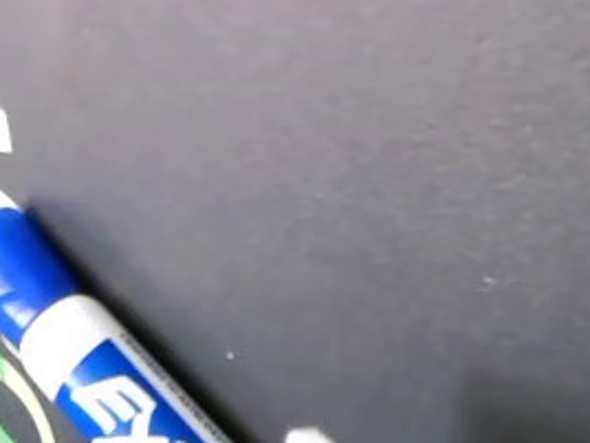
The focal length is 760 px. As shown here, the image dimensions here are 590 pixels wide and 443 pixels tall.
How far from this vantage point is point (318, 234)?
0.103 m

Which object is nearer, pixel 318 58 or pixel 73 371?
pixel 318 58

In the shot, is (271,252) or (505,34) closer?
(505,34)

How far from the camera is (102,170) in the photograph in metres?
0.127

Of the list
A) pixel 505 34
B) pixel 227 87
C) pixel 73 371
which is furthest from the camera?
pixel 73 371

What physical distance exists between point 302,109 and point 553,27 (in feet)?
0.108

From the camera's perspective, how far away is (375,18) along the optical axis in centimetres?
8.3

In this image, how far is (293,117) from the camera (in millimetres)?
96

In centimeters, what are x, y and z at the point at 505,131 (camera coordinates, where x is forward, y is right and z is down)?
(8.0, 2.2, -0.9)

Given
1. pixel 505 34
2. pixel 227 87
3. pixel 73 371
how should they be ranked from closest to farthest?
pixel 505 34 < pixel 227 87 < pixel 73 371

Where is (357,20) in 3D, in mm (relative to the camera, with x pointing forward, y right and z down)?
(84, 7, -22)

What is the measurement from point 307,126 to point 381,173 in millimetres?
11

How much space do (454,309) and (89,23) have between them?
67mm

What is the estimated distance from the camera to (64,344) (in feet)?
0.430

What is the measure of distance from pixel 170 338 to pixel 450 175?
0.221ft

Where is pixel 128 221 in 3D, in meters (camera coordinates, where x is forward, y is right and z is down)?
(0.129, -0.028, 0.000)

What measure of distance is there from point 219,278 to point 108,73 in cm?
3.6

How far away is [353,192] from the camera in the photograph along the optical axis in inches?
3.77

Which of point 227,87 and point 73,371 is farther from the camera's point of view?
point 73,371

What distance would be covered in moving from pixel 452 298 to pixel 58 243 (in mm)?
83

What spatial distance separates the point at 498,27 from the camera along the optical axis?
75 millimetres

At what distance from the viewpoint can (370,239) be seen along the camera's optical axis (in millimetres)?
97

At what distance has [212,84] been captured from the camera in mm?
103
